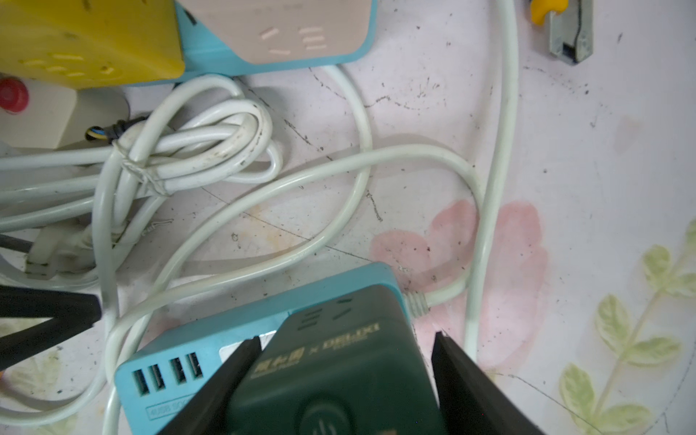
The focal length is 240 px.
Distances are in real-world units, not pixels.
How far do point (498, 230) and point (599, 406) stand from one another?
0.119m

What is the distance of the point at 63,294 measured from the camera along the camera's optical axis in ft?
0.402

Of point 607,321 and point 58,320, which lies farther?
point 607,321

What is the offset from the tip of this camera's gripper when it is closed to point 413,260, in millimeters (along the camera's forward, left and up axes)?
(52, -41, 24)

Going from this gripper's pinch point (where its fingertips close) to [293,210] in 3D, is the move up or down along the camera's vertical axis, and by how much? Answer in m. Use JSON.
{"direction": "up", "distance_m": 0.052}

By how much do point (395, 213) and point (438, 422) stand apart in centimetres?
9.8

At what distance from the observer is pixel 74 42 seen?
0.076 m

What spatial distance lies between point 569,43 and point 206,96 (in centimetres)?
20.0

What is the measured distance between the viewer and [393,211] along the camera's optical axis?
0.146 m

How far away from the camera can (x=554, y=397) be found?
0.148m

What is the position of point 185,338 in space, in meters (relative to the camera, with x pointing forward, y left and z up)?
(0.134, 0.088, -0.064)

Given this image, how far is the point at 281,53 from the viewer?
0.319ft

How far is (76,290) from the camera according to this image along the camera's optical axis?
0.154 metres

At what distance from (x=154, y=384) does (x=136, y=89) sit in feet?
0.521

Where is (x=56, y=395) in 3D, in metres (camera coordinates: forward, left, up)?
(0.166, 0.196, -0.116)

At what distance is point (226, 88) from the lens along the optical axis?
0.134 m

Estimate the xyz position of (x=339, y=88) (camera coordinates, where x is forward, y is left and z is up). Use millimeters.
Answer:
(143, 3, 68)

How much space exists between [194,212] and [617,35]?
0.262 metres

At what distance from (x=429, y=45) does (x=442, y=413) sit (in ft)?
0.540

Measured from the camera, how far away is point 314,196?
14.8 cm

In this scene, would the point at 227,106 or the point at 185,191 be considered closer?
the point at 227,106

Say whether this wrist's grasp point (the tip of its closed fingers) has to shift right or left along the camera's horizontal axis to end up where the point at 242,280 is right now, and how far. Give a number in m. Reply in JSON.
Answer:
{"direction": "left", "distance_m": 0.062}

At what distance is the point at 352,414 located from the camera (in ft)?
0.199

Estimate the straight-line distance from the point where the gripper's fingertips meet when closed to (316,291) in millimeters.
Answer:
43

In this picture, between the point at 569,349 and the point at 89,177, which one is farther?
the point at 569,349
